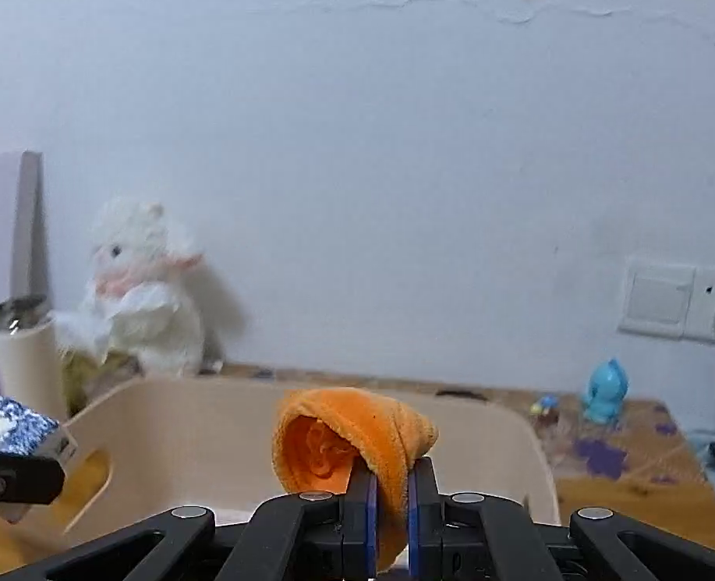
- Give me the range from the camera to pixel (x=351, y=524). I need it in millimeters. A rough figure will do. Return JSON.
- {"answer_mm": 93}
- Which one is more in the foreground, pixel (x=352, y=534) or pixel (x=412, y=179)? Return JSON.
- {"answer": "pixel (x=352, y=534)"}
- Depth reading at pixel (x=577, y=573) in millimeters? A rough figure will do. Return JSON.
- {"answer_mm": 78}
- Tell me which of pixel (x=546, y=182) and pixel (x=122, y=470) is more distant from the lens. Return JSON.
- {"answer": "pixel (x=546, y=182)"}
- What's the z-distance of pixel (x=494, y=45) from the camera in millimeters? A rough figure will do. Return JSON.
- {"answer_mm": 596}
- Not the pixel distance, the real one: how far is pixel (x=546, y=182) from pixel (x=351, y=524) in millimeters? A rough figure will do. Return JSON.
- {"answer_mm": 595}
